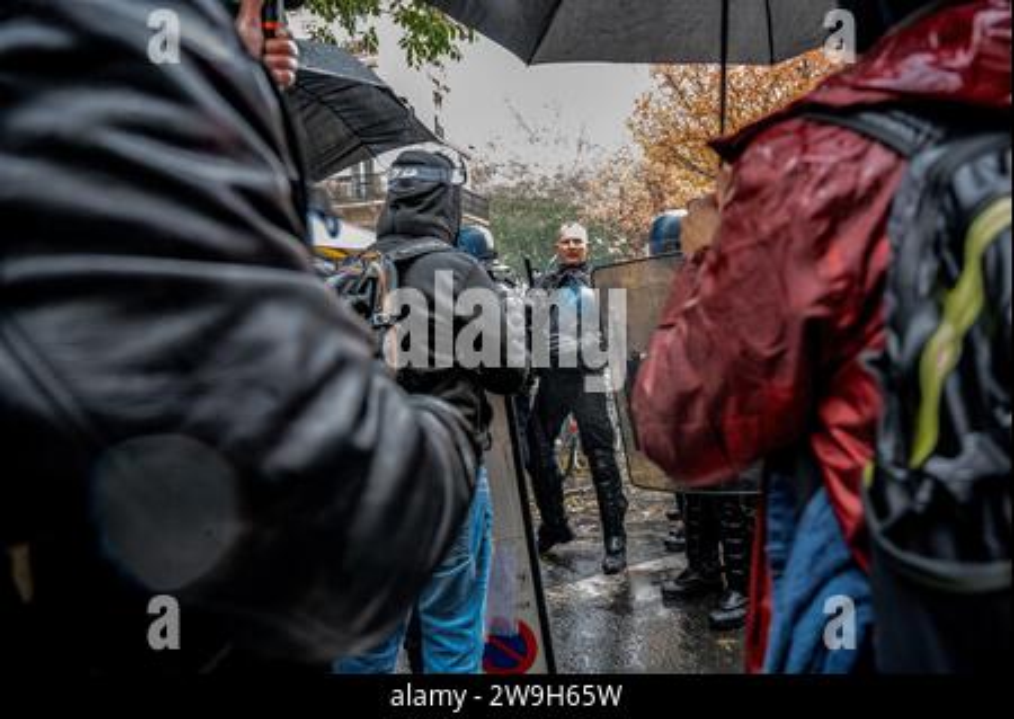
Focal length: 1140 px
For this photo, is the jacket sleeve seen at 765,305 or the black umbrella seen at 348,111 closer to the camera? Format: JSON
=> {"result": "jacket sleeve"}
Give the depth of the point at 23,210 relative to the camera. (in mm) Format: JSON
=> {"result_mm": 1073}
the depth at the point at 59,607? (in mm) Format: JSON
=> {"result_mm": 1123}
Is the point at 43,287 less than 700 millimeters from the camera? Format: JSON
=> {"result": false}
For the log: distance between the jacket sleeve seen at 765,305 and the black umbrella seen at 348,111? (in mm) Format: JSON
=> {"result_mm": 1780}
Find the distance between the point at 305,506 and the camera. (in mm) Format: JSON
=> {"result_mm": 1096}
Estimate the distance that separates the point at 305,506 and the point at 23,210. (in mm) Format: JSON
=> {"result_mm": 385}
